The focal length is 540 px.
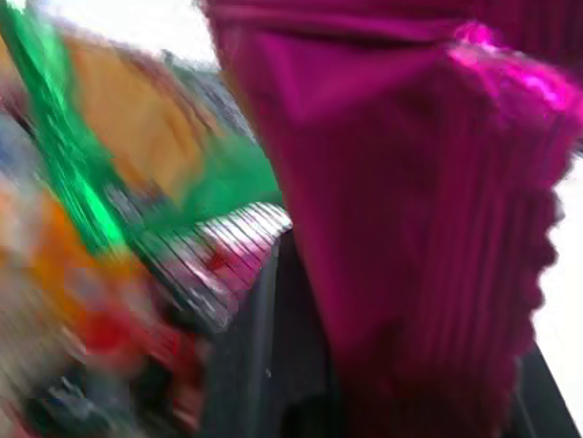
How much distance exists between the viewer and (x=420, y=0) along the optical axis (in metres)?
0.060

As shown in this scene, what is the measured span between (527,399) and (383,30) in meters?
0.046

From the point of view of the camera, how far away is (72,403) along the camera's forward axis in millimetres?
265

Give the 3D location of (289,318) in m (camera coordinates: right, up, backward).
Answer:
(0.000, -0.012, -0.064)

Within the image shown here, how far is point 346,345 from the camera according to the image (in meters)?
0.062

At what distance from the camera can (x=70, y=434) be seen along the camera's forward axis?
0.867 feet

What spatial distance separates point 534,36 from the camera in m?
0.062

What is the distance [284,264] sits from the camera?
0.070 meters

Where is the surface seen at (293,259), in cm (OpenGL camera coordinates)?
(0.0, -0.5, -7.1)

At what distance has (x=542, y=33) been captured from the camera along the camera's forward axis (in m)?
0.061

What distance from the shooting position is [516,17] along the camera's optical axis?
61 millimetres

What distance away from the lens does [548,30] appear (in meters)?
0.061

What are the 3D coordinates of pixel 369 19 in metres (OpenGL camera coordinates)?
(0.009, 0.023, -0.061)
